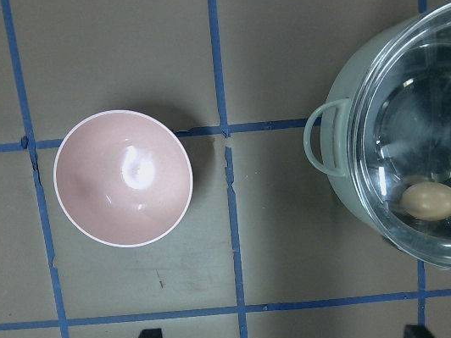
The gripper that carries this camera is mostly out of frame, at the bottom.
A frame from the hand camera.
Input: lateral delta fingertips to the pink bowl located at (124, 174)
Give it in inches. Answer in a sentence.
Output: The left/right displacement of the pink bowl located at (124, 174) relative to the tool tip is 6.6 inches left.
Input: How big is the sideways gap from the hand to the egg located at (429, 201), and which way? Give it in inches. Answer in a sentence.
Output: The horizontal offset in the image from the tool tip to the egg located at (429, 201) is 7.0 inches right.
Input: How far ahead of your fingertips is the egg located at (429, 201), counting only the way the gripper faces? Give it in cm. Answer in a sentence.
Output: The forward offset of the egg located at (429, 201) from the gripper's fingertips along the approach axis is 26.5 centimeters.
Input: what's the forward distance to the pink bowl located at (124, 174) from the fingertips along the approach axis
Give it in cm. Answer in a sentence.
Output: Only counting the approach direction, the pink bowl located at (124, 174) is forward of the fingertip plane by 32.7 centimeters.
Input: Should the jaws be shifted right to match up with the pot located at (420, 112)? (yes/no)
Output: Yes.
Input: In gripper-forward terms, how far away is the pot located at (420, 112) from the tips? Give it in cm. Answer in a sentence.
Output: The approach depth from the fingertips to the pot located at (420, 112) is about 29.0 centimeters.
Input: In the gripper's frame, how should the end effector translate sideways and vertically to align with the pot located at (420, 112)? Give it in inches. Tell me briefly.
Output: It's 6.8 inches right and 4.7 inches up.
